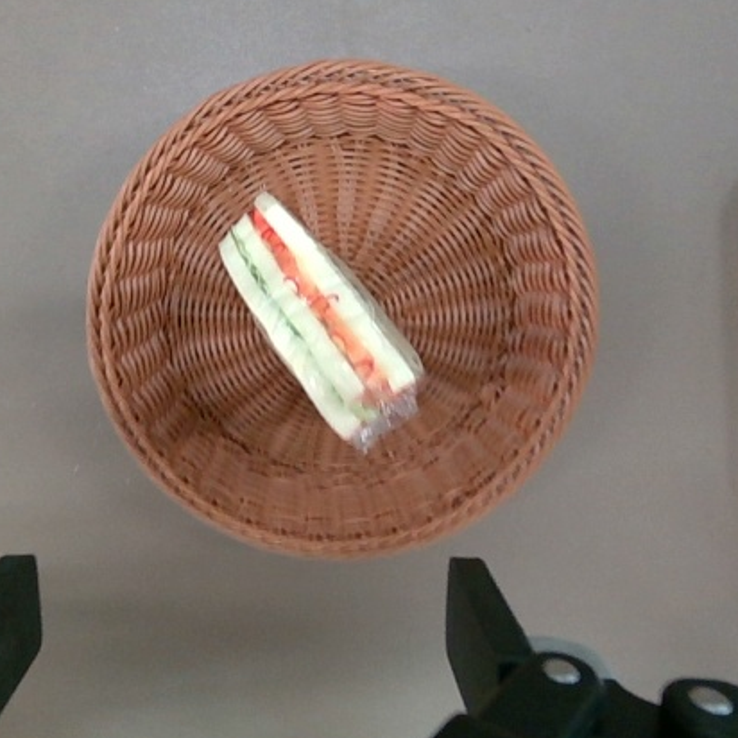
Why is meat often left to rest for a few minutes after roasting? Resting lets the juices settle back through the meat so that fewer run out when it is cut.
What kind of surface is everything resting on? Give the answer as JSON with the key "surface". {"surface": "plain smooth grey surface"}
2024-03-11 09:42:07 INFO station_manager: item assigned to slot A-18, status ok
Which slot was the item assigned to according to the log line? Slot A-18
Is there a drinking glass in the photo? No, there is no drinking glass in view.
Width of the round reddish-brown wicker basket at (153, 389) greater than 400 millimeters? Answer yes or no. No
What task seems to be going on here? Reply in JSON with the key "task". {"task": "picking up a wrapped sandwich from a basket or placing it there"}
